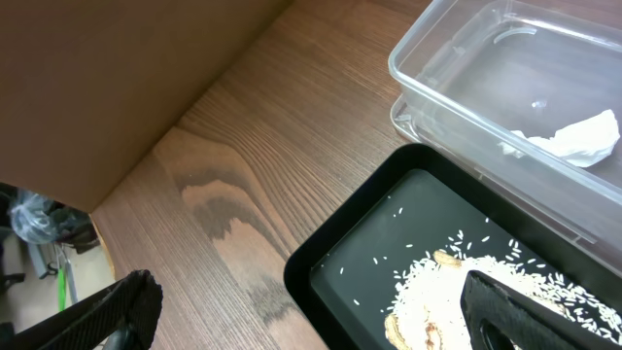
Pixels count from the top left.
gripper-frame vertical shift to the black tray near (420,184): Down 76 mm.
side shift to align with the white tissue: Right 216 mm.
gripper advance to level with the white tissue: 164 mm.
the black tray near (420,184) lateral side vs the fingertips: Right.
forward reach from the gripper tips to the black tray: 212 mm.
